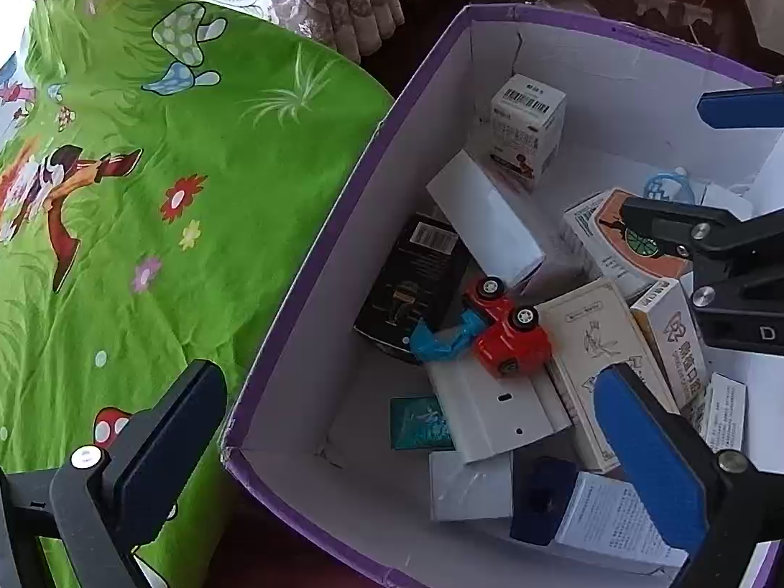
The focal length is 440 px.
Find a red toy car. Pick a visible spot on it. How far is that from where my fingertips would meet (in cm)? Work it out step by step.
Where the fingertips would meet: pixel (408, 349), depth ≈ 13.1 cm
Red toy car: pixel (514, 346), depth ≈ 20.7 cm
Ahead = object depth − fingertip depth = 20.7 − 13.1 = 7.6 cm
Right of the fingertips ≈ 5.1 cm
Down from the fingertips ≈ 2.0 cm
Distance = √(ahead² + right² + down²) = √(7.6² + 5.1² + 2.0²) = 9.4 cm
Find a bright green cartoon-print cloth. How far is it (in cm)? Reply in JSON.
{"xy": [119, 219], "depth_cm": 24.6}
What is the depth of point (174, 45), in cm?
28.0
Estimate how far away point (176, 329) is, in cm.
19.7
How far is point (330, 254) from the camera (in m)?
0.207
